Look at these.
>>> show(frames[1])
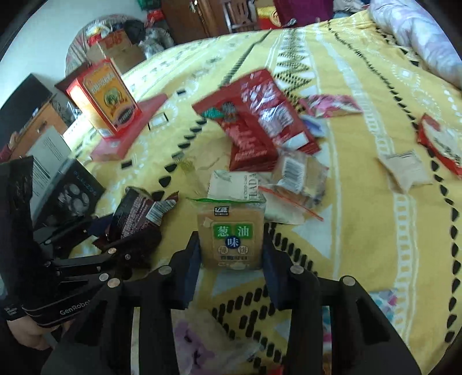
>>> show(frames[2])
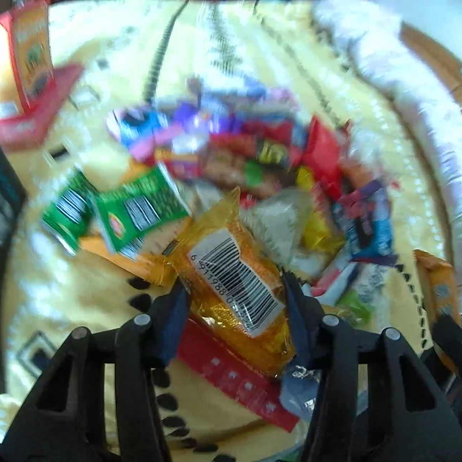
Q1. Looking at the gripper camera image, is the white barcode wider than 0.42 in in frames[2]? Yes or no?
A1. Yes

